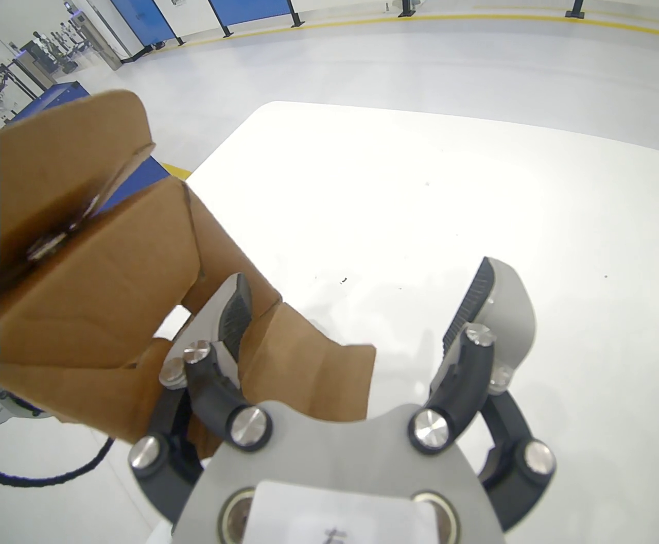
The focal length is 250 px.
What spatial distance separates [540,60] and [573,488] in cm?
238.3

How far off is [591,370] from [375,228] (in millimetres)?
287

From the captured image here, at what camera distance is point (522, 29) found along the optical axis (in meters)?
1.817

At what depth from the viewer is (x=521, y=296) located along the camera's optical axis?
8.0 centimetres

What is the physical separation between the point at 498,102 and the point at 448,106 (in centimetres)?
28.2

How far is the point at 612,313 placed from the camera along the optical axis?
0.251 meters

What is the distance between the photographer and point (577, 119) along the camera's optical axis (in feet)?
4.138

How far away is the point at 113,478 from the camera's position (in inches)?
11.03

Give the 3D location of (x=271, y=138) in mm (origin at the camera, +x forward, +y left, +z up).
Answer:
(573, 152, 286)

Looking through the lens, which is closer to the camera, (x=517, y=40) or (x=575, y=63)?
(x=575, y=63)

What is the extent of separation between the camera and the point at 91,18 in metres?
3.436

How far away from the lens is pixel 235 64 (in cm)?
288.9

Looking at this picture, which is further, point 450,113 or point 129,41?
point 129,41

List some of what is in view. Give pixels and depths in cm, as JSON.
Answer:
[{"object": "white table", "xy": [411, 181], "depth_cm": 40.7}]

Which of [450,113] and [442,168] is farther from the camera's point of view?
[450,113]

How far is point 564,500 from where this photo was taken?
190mm

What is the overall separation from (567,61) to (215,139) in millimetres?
2619

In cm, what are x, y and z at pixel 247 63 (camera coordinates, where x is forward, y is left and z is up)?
(280.0, 105.6, 232.1)
